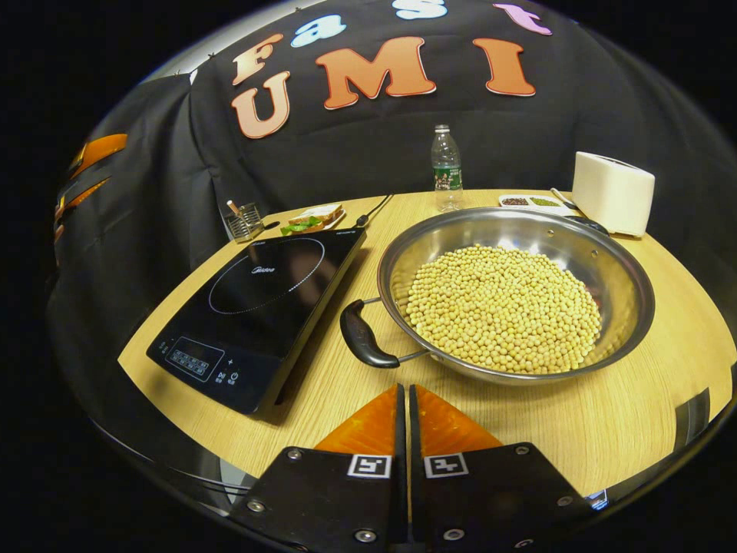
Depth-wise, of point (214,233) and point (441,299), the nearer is point (441,299).
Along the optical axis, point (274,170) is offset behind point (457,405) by 61 cm.
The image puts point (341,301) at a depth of 33 cm.
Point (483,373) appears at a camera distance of 12 cm.
